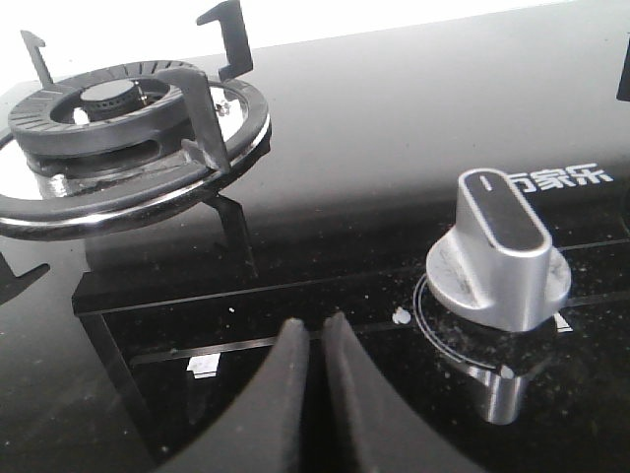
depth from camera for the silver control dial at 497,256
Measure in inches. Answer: about 5 in
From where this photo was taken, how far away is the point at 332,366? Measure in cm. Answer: about 9 cm
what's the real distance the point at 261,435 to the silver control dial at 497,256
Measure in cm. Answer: about 8 cm
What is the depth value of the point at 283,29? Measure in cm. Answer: about 56 cm
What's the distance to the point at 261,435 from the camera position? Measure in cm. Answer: about 7 cm
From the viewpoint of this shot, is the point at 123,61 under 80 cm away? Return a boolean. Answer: true
